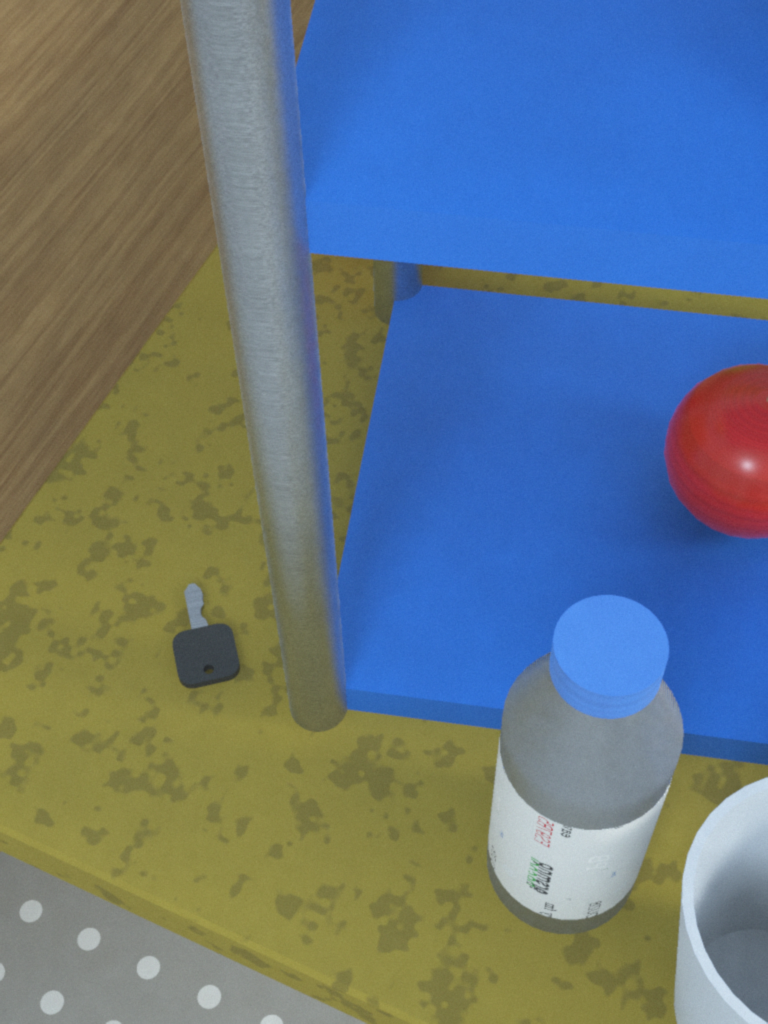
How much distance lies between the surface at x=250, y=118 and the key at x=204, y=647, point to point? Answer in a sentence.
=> That's roughly 28.7cm.
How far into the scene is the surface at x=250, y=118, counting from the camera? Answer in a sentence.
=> I'd say 29.6cm.
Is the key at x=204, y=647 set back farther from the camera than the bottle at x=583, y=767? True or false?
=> true
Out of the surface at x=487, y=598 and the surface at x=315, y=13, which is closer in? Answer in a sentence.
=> That's the surface at x=315, y=13.
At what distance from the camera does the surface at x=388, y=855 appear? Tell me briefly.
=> Around 50.4cm.
